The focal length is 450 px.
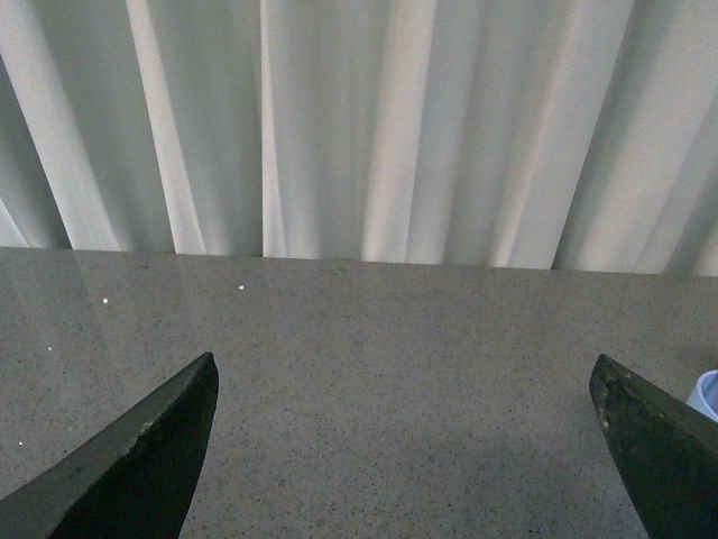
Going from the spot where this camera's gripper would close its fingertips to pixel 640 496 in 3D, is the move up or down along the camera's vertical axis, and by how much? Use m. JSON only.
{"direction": "down", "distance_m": 0.021}

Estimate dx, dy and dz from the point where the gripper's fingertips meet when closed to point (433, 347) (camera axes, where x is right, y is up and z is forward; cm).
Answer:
(7.8, -6.1, 41.6)

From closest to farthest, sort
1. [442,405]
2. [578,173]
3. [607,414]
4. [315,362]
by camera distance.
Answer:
[607,414]
[442,405]
[315,362]
[578,173]

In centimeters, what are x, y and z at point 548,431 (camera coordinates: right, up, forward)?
(17.8, -14.6, 41.9)

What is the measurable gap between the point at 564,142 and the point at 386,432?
41.6cm

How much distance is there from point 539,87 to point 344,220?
0.315 m

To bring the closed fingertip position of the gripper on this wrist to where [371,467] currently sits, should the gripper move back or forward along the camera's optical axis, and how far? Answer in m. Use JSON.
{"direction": "forward", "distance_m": 0.281}

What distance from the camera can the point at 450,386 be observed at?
466 mm

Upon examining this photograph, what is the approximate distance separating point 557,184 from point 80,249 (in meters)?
0.712

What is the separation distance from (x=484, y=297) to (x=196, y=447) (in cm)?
56.2

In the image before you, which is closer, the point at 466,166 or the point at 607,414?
the point at 607,414

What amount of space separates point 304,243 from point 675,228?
54.3 centimetres

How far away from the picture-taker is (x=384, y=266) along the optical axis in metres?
0.678

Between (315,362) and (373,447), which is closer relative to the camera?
(373,447)

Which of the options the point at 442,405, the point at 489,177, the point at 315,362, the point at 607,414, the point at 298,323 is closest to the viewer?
the point at 607,414

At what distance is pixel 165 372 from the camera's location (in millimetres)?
469

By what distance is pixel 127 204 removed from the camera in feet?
2.181

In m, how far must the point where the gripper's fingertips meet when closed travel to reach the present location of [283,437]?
0.339

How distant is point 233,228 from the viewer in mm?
687

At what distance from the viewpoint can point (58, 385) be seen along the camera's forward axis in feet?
1.467

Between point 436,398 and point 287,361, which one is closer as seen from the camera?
point 436,398

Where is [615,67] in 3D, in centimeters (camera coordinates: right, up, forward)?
(30.5, 24.7, 52.6)

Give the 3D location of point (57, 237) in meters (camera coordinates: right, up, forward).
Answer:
(-0.478, 0.061, 0.705)

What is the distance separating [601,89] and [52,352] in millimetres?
695

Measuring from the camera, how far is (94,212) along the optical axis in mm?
646

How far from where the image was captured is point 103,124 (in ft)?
1.947

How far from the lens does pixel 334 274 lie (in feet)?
2.149
